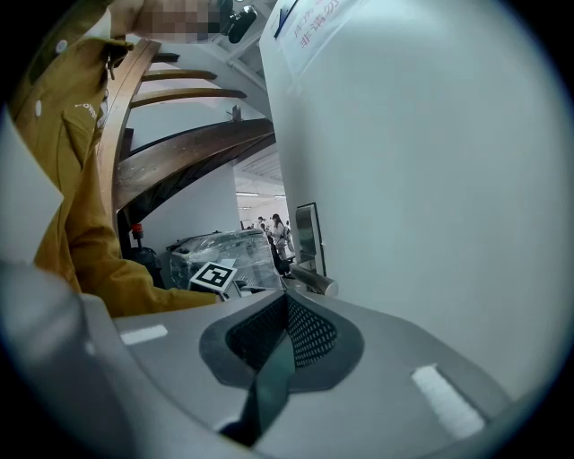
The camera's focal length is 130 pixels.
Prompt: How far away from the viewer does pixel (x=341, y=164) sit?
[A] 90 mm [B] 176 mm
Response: B

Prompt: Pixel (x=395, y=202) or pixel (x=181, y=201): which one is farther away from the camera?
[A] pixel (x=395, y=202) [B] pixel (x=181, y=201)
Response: B

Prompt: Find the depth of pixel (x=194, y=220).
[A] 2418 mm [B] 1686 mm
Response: B

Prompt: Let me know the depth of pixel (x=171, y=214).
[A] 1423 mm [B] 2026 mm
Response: A

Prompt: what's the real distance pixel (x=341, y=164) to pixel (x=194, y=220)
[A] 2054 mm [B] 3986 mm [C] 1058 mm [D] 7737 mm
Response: A

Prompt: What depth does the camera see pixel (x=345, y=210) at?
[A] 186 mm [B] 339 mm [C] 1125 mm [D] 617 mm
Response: A

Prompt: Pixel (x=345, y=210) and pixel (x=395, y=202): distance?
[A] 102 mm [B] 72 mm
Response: B

